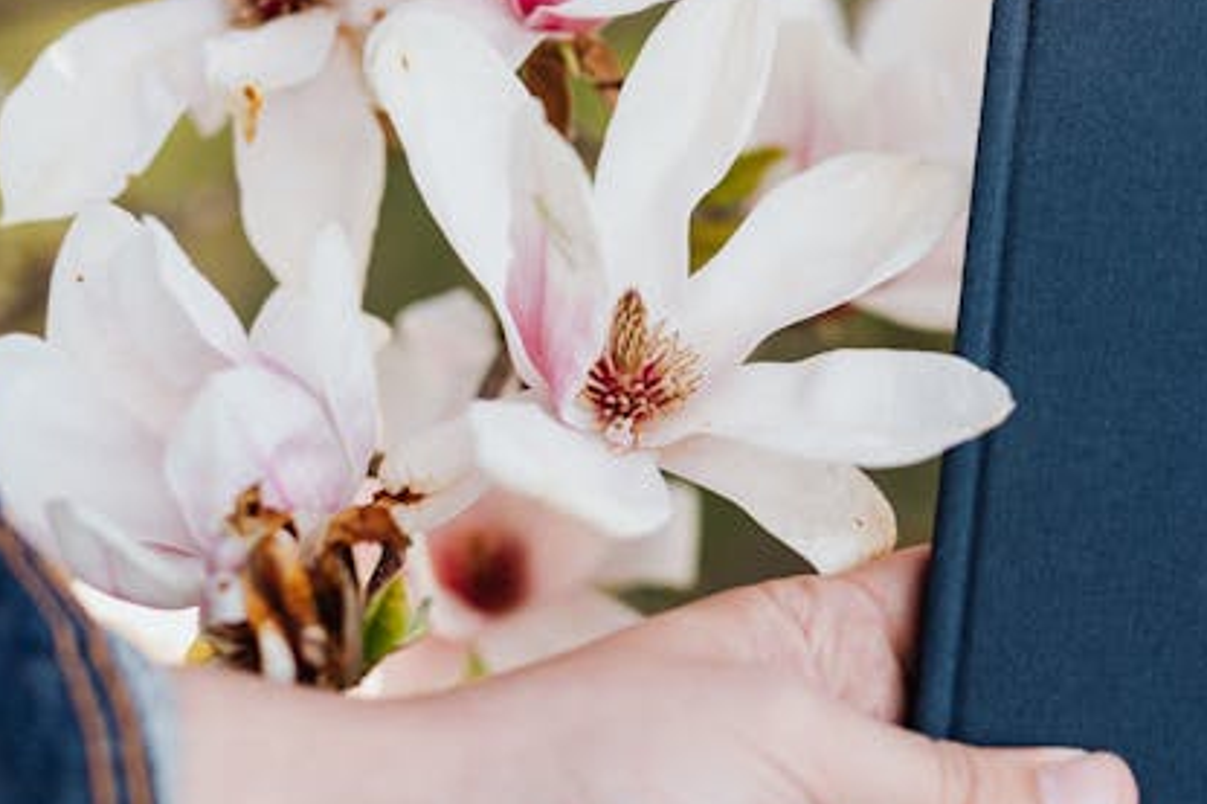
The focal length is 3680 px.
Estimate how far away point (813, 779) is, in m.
0.609
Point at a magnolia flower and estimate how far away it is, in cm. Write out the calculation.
Position in the image: (665, 317)
Edge pixels: (393, 21), (892, 515)
Size in pixels = √((892 - 393)² + (515 - 21)²) = 702 px
Physical size ≈ 11.3 cm
Distance from the camera = focal length · physical size / size in pixels = 3680 · 11.3 / 702 = 59.2 cm
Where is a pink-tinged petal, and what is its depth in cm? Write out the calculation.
Position in the image: (497, 187)
Edge pixels: (407, 10), (584, 367)
Size in pixels = √((584 - 407)² + (367 - 10)²) = 398 px
Physical size ≈ 6.3 cm
Distance from the camera = focal length · physical size / size in pixels = 3680 · 6.3 / 398 = 58.3 cm
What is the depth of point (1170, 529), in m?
0.626
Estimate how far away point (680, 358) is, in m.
0.602
